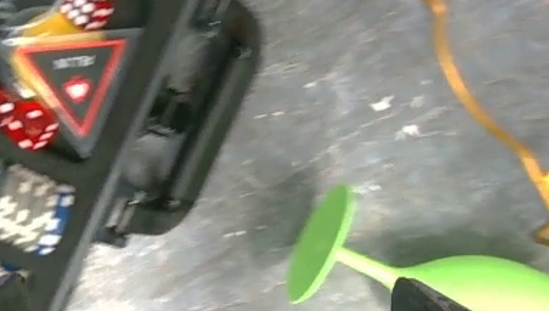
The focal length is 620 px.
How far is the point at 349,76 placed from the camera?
0.39 metres

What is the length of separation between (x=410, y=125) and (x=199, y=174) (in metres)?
0.14

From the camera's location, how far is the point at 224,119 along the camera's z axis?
1.186 ft

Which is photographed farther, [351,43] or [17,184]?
[351,43]

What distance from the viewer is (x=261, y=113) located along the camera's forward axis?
0.39 metres

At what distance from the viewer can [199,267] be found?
38.7 cm

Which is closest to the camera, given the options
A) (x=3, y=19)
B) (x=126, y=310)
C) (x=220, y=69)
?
(x=3, y=19)

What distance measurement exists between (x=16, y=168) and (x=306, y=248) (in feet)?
0.55

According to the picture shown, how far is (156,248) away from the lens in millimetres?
381

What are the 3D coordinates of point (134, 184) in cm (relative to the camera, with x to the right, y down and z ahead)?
(-7.6, 1.6, 32.7)

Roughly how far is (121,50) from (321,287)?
0.20m

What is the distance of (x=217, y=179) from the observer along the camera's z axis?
15.11 inches

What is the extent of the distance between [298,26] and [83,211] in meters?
0.17

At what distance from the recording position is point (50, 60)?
306 mm

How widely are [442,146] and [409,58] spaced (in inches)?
2.36

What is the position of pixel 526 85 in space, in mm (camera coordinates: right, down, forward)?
(158, -43, 412)

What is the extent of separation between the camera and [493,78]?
1.337ft

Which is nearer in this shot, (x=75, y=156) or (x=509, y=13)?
(x=75, y=156)

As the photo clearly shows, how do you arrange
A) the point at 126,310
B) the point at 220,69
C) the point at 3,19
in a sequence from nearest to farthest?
the point at 3,19 → the point at 220,69 → the point at 126,310

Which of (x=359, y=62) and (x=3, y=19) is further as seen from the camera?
(x=359, y=62)

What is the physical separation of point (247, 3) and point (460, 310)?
287 millimetres

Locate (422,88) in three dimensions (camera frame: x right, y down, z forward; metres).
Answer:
(0.090, -0.041, 0.400)

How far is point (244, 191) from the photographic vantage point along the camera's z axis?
1.272 feet
